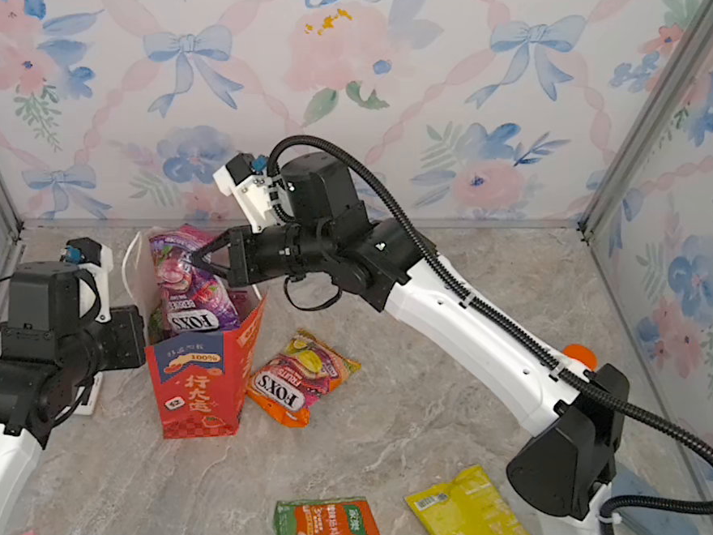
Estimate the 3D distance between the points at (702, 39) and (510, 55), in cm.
27.6
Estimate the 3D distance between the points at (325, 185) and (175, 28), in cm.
52.1
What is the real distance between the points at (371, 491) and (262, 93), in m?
0.67
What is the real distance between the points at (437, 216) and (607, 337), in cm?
39.3
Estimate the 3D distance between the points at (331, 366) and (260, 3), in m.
0.58
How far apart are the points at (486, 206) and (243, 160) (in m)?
0.74
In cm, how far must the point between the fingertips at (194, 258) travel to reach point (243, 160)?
13.9
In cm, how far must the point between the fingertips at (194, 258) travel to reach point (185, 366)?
15.0
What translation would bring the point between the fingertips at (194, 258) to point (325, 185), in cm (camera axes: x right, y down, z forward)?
14.7, -6.4, -16.0
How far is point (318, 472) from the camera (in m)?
0.91
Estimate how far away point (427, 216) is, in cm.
126.0
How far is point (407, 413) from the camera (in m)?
0.97
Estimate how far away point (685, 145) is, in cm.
99.8
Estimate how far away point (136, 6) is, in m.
0.93
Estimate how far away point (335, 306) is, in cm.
69.6
